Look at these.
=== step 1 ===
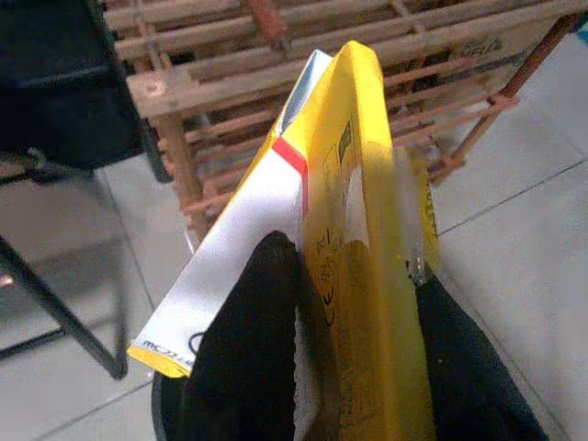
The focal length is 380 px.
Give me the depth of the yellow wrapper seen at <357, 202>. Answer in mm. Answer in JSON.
{"result_mm": 70}
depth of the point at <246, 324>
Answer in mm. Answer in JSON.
{"result_mm": 66}
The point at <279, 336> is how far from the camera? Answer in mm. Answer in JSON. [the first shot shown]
{"result_mm": 68}
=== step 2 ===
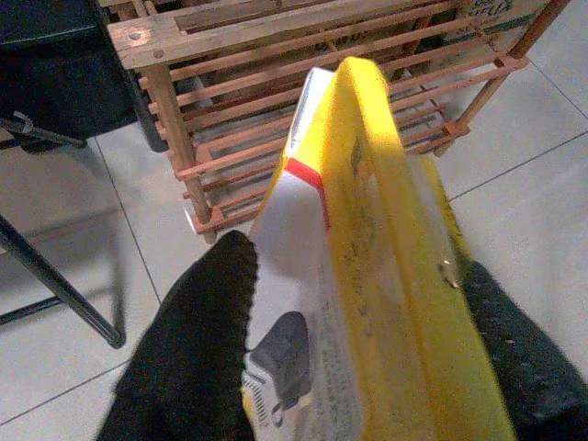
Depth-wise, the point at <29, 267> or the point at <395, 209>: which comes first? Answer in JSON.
{"result": "point at <395, 209>"}
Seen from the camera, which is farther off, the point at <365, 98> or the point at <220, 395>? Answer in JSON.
{"result": "point at <365, 98>"}
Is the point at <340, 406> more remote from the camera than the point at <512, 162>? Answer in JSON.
{"result": false}
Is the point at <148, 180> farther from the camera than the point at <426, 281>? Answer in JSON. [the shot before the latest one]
{"result": true}
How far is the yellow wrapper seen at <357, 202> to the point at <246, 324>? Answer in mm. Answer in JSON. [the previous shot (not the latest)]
{"result_mm": 30}
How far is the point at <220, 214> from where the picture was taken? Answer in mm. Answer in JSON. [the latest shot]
{"result_mm": 643}
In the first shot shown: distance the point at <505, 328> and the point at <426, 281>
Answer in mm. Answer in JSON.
{"result_mm": 768}
